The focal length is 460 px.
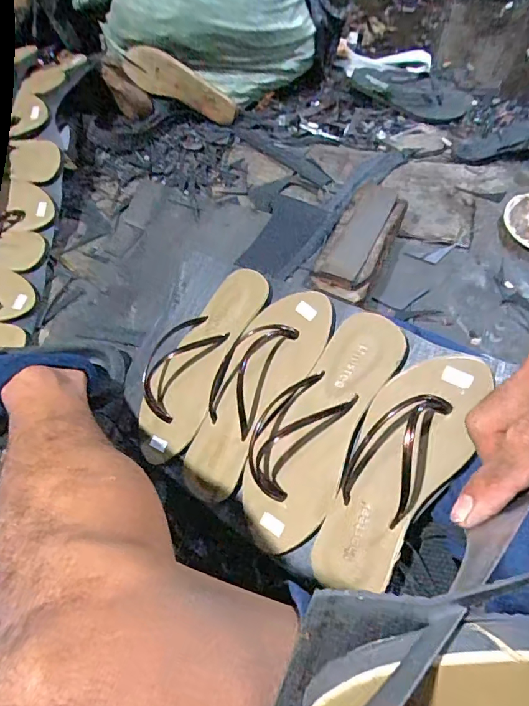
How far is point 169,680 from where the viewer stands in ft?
0.576

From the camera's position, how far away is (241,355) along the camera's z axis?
1.644 feet

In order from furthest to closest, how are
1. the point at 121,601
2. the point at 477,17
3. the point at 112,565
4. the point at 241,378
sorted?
the point at 477,17, the point at 241,378, the point at 112,565, the point at 121,601

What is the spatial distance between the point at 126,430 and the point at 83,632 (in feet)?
1.330

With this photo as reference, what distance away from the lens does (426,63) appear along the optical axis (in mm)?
1004

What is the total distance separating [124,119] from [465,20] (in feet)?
3.569

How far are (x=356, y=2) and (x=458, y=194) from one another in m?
0.650

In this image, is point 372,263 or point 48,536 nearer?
point 48,536

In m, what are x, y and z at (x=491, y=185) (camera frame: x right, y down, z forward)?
(0.401, -0.295, 0.816)

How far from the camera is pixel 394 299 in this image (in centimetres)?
68.6

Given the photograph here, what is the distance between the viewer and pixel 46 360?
0.576m

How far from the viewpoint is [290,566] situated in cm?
44.7

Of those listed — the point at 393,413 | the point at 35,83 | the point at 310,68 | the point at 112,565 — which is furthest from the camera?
the point at 310,68

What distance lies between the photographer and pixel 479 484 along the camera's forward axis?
191 millimetres

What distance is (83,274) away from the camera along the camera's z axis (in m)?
0.717

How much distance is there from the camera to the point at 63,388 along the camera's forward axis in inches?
19.16

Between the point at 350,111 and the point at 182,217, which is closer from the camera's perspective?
the point at 182,217

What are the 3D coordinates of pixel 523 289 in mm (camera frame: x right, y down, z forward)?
(383, -94, 683)

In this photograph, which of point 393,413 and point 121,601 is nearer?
point 121,601

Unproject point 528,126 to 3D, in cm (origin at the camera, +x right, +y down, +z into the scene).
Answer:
(54.2, -46.4, 94.8)

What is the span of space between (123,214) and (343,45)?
2.203ft

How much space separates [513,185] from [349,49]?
0.517m

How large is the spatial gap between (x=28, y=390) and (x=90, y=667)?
13.74 inches
